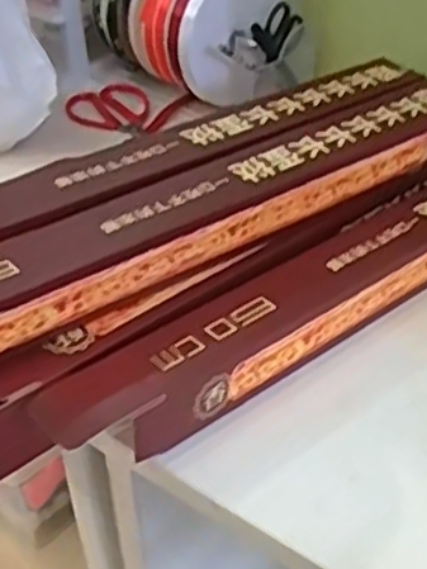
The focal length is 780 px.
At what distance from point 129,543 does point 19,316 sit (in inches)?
9.32

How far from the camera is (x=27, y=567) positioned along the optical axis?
1.366 m

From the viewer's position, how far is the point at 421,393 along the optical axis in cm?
60.8

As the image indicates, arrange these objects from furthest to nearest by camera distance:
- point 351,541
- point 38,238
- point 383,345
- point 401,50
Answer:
point 401,50 > point 383,345 > point 38,238 > point 351,541

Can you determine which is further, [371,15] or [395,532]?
[371,15]

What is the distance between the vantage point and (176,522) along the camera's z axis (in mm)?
668

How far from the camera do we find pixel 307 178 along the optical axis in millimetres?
659

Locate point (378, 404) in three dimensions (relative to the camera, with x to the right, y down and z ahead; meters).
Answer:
(0.130, 0.094, 0.599)

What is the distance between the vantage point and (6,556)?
1377 millimetres

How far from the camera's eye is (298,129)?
707 millimetres

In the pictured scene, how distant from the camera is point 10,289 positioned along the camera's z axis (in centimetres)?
52.5

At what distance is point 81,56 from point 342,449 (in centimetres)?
77.7

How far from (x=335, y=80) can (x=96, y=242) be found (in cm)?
35.0

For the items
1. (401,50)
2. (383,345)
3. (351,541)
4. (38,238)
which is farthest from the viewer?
(401,50)

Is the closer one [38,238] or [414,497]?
[414,497]

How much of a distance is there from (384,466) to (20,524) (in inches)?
40.42

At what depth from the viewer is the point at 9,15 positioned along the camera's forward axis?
2.925 feet

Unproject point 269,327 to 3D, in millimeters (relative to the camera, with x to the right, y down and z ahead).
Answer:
(42, 33, 588)

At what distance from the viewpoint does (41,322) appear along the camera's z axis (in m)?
0.546

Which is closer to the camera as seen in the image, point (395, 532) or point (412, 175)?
point (395, 532)

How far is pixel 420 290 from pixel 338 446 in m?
0.205

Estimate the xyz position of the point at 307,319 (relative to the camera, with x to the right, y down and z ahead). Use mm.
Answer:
(73, 28, 604)

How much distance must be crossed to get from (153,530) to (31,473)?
2.385ft
